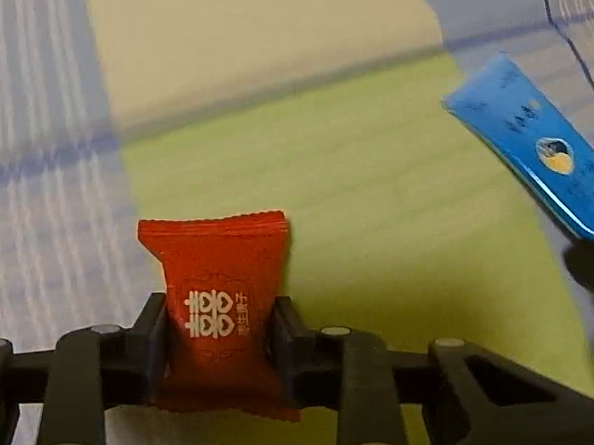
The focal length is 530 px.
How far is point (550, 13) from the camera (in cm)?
22.4
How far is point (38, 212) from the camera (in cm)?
18.1
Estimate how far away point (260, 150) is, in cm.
19.2
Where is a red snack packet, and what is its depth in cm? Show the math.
Position in the image: (221, 268)
Endpoints: (212, 219), (223, 409)
Size in pixels = sqrt((223 - 212)**2 + (409 - 219)**2) = 190 px
Physical size ~ 5.8 cm
Depth = focal length * physical size / size in pixels = 530 * 5.8 / 190 = 16.2 cm
